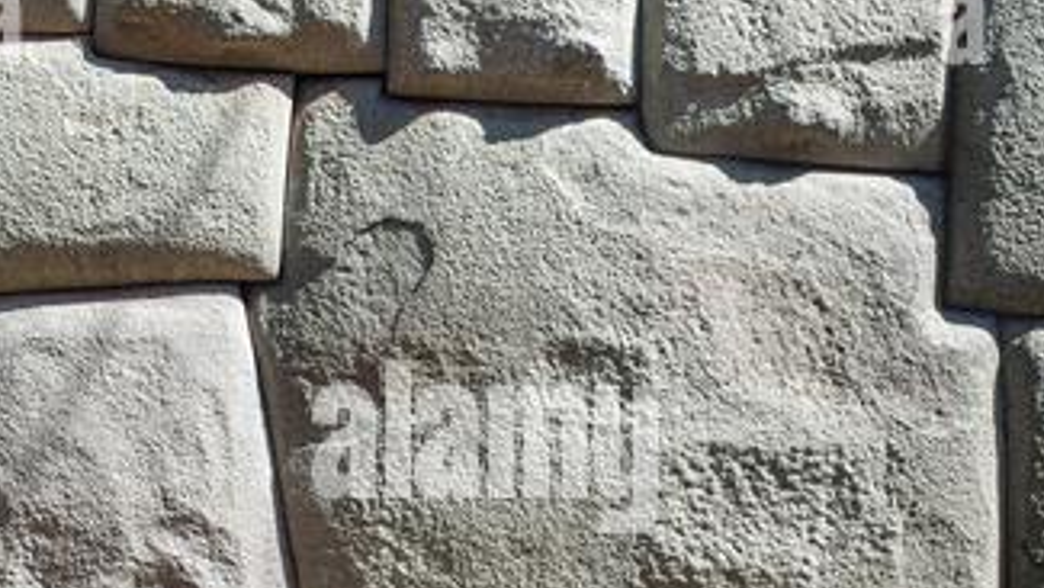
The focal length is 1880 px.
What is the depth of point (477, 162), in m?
3.566
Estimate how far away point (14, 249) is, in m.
3.576
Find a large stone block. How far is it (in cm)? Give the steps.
Pixel: (656, 345)
Endpoints: (258, 294), (997, 518)
Apparent size = √((997 − 258)² + (518 − 294)²) = 772 px
Real size ≈ 148.0 cm
Distance = focal length × real size / apparent size = 1880 × 148.0 / 772 = 360.4 cm
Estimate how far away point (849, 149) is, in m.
3.582
